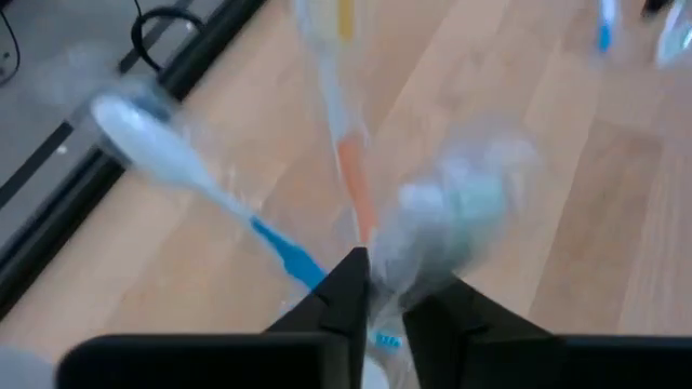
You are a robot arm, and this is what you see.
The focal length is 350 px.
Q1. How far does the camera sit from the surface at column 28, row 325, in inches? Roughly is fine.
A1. 9 inches

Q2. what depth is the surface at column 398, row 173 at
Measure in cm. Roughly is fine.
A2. 25 centimeters

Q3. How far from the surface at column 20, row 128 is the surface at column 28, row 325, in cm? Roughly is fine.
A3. 158 centimeters

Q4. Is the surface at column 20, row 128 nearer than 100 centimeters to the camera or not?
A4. no

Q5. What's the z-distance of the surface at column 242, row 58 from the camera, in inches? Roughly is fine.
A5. 12 inches

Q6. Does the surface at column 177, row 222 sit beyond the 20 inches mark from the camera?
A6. no

